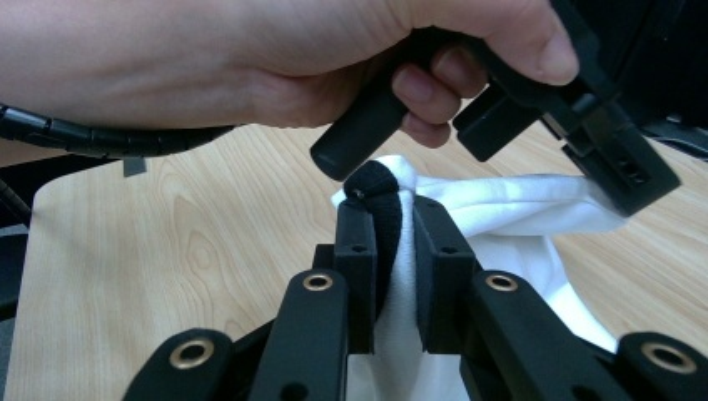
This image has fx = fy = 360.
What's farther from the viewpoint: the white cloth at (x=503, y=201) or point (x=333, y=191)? Point (x=333, y=191)
